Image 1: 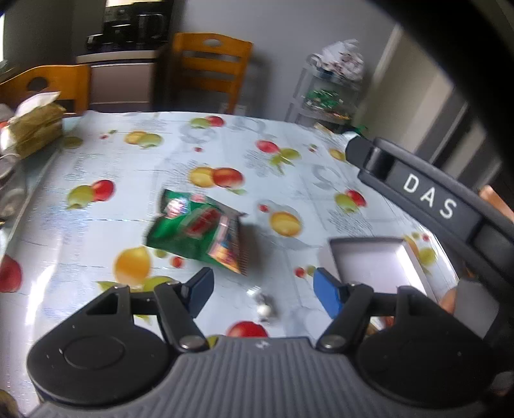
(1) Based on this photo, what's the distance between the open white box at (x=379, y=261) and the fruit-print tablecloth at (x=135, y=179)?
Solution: 459 mm
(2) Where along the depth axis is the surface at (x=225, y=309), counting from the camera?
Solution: 274 mm
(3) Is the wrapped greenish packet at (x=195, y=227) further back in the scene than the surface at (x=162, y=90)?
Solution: nope
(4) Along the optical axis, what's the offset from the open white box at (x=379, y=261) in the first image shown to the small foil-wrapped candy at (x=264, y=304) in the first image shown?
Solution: -102 mm
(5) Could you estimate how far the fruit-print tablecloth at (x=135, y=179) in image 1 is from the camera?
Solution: 374 mm
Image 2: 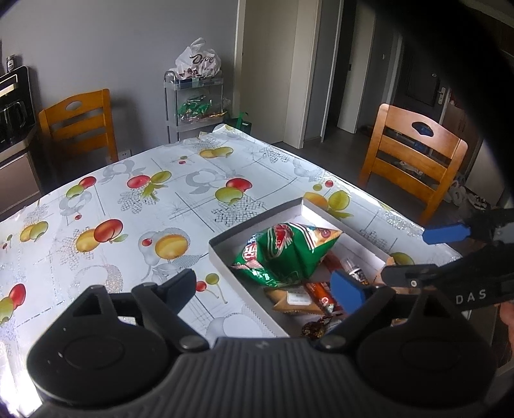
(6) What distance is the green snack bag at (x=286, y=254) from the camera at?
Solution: 263 mm
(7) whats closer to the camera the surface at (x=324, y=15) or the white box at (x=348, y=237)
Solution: the white box at (x=348, y=237)
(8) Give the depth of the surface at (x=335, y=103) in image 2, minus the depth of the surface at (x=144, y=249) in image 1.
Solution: 2583 mm
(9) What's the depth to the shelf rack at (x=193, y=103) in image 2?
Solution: 1332 mm
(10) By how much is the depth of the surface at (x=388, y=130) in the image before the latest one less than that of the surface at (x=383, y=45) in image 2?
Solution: 511 mm
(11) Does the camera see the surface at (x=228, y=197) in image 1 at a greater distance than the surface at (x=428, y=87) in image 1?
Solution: nope
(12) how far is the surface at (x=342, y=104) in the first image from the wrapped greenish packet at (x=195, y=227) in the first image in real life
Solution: 1423 mm
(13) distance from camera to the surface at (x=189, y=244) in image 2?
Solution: 363 mm
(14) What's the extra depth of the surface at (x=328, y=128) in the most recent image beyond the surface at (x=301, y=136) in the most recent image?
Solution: 707 mm
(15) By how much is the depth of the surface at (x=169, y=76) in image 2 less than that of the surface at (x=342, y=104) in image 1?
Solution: 216 mm
